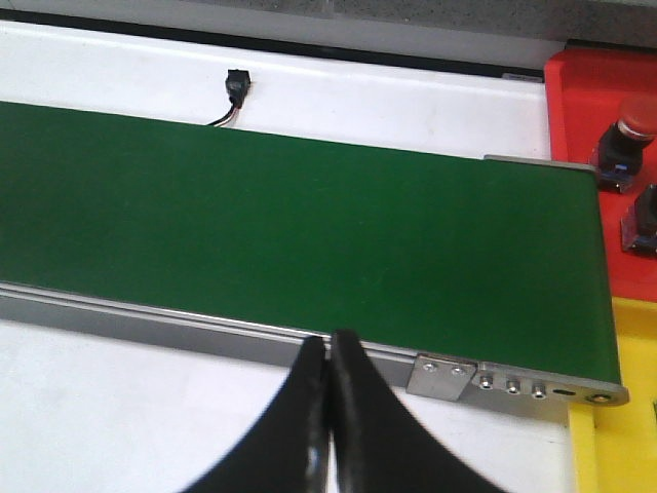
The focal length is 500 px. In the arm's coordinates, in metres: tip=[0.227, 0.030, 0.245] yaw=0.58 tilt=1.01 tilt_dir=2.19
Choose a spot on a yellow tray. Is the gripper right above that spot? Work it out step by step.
Yellow tray: at (614, 439)
Spot straight below the gripper: below the image
Offset right in the image ≈ 0.162 m
Offset up in the image ≈ 0.042 m
Image right, in the arm's axes = (cos(yaw), sin(yaw)) = (cos(0.58), sin(0.58)) = (0.836, 0.548)
Image up, in the arm's axes = (-sin(yaw), cos(yaw)) = (-0.548, 0.836)
Move = offset right * image right + offset up * image up = 0.162 * (0.836, 0.548) + 0.042 * (-0.548, 0.836) = (0.112, 0.124) m
Goal = tip + move = (0.227, 0.030) + (0.112, 0.124) = (0.339, 0.154) m
Length of the move = sqrt(0.112^2 + 0.124^2) = 0.167 m
Lined up (within 0.02 m)? 0.167 >= 0.02, so no
